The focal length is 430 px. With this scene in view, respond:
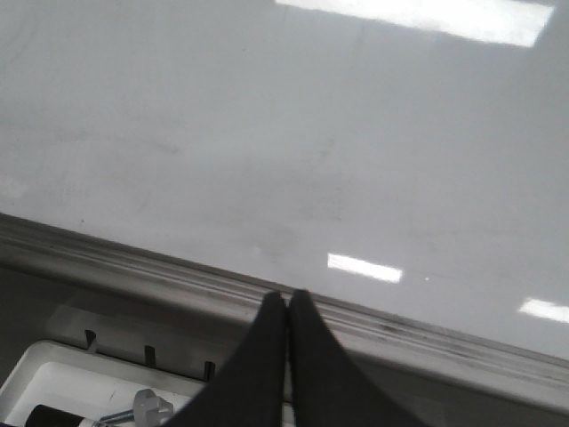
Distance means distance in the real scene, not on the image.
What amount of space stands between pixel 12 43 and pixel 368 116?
0.155 m

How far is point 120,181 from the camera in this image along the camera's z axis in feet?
0.601

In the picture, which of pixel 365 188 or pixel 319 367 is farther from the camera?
pixel 365 188

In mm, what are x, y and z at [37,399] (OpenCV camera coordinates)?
(-161, 126, 283)

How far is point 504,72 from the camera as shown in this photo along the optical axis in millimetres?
179

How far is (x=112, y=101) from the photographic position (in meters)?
0.185

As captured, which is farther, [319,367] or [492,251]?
[492,251]

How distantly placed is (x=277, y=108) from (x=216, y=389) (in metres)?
0.131

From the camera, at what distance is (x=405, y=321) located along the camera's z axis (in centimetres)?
17.6

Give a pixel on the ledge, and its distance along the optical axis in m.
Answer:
(133, 267), 0.179 m

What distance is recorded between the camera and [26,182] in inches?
7.27

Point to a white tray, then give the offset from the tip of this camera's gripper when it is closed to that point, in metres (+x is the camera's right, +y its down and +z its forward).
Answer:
[53, 382], offset (-0.156, 0.086, 0.173)

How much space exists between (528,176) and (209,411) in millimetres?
160

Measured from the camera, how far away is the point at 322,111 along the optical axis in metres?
0.181

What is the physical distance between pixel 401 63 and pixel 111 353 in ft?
0.854

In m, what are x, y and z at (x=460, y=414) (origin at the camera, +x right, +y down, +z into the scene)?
(0.077, 0.093, 0.195)

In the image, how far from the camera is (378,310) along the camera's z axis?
17.7cm

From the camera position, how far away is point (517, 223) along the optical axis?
175 mm
